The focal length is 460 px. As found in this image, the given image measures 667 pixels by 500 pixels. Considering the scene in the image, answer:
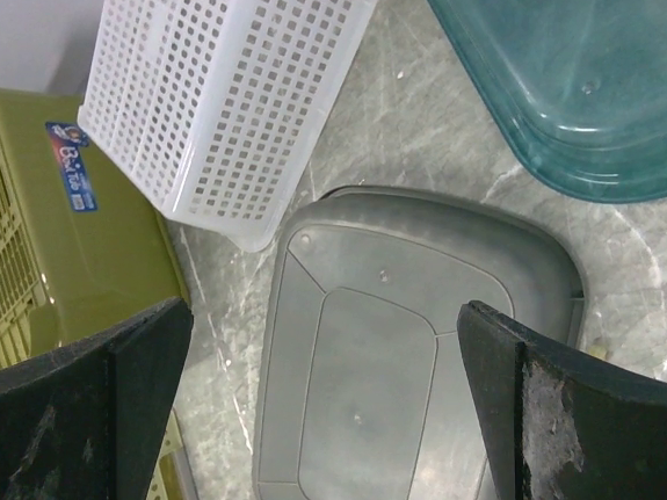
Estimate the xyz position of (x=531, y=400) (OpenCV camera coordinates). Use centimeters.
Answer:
(4.2, 3.2, 9.6)

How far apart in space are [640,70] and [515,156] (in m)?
0.089

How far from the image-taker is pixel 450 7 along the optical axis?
34.5cm

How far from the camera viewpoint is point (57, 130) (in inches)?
21.24

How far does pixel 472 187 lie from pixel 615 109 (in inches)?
4.14

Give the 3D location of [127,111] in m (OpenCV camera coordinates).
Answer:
(-0.197, -0.132, 0.437)

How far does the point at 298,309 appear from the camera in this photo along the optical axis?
0.385 meters

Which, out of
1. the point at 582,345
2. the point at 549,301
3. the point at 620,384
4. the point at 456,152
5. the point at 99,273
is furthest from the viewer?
the point at 99,273

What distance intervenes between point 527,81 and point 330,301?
21.7 centimetres

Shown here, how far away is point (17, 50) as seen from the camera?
0.607 m

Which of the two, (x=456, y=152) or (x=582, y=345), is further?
(x=456, y=152)

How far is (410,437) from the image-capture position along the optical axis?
0.331m

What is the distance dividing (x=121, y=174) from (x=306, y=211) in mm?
319

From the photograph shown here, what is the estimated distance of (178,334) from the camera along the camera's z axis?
13.5 cm

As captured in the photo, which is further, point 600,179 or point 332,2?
point 332,2

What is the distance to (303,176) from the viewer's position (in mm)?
447

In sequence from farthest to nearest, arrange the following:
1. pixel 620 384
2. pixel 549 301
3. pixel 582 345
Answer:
pixel 582 345, pixel 549 301, pixel 620 384

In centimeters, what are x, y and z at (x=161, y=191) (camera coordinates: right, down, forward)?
(-15.5, -5.2, 41.4)

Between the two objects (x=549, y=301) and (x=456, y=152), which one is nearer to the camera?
(x=549, y=301)

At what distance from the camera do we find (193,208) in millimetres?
414

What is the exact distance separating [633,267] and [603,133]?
0.089 metres

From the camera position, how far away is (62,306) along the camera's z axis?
1.527ft

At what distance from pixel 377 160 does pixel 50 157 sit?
382mm
